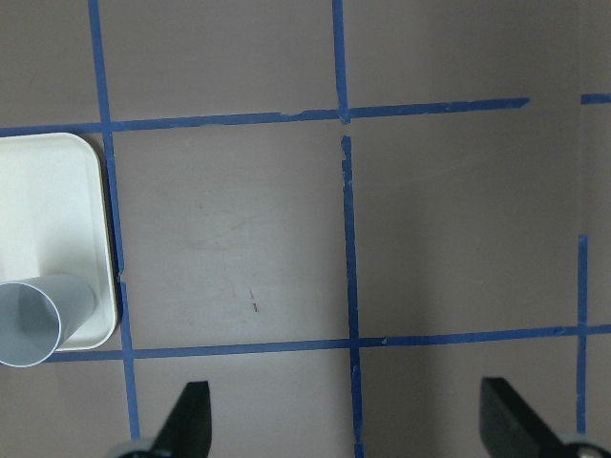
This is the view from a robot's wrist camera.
Query: please estimate depth for the spot at (126, 442)
A) 27.6 centimeters
B) 85.1 centimeters
C) 48.5 centimeters
Result: C
Query: I want to know how far the spot at (164, 392) is from the camera.
A) 47.9 centimeters
B) 68.3 centimeters
Result: A
Query: Give me the range from the camera to the spot at (422, 222).
A) 93.6 centimeters
B) 191.8 centimeters
C) 45.7 centimeters
D) 22.3 centimeters
Result: C
Query: I need the actual distance from the spot at (422, 222) to the spot at (474, 251), not the on-screen one.
A) 6.2 centimeters
B) 2.7 centimeters
C) 9.4 centimeters
D) 4.1 centimeters
Result: A
Query: How much distance separates the camera from the spot at (590, 128)?
A) 76.9 centimeters
B) 25.9 centimeters
C) 44.6 centimeters
D) 132.7 centimeters
Result: C
Query: Work out how far the spot at (392, 382) is from the camera's viewpoint.
A) 47.6 centimeters
B) 27.4 centimeters
Result: A
Query: depth from camera for the spot at (474, 251)
A) 94.1 centimeters
B) 46.0 centimeters
C) 22.5 centimeters
Result: B
